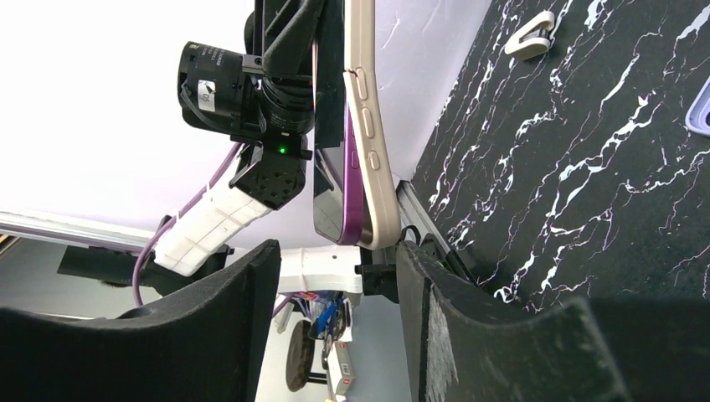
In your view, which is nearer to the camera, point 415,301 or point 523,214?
point 415,301

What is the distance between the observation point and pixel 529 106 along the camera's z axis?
18.85 inches

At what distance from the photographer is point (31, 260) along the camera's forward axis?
2.790 m

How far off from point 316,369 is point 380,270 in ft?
4.922

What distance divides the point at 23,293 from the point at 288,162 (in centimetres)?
329.8

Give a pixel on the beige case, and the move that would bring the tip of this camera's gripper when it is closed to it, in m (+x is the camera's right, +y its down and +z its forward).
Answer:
[368,142], offset (0.013, -0.041, -0.014)

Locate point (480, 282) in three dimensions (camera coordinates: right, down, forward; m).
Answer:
(0.169, 0.106, 0.492)

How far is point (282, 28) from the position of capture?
0.214 meters

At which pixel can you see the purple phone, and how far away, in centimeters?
[349,196], 13.7 centimeters

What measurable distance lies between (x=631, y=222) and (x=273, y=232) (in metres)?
0.650

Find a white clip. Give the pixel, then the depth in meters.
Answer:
(529, 41), 0.470 meters

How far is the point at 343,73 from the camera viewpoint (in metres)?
0.134

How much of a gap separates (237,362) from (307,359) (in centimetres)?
173.1

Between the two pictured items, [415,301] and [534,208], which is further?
[534,208]

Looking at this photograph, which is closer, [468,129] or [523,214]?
[523,214]

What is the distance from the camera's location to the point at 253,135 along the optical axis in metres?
0.335

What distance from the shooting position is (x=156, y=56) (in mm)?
612

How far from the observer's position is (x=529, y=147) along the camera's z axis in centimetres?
46.1

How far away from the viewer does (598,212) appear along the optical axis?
1.158ft

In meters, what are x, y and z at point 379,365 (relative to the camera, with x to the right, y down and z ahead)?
(0.047, 0.318, 0.715)
